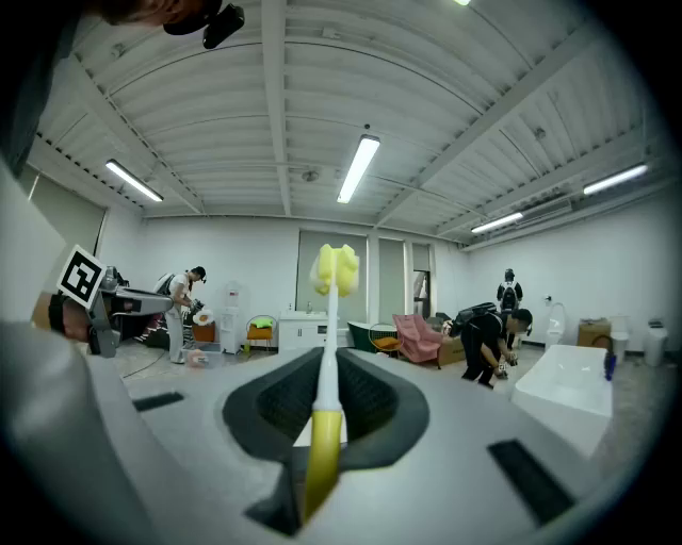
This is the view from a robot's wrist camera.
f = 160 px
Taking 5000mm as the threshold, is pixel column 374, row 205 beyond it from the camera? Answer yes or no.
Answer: no
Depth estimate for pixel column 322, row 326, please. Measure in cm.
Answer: 264.3
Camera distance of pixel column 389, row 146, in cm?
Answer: 151.9
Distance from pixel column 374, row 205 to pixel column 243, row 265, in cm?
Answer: 282.1
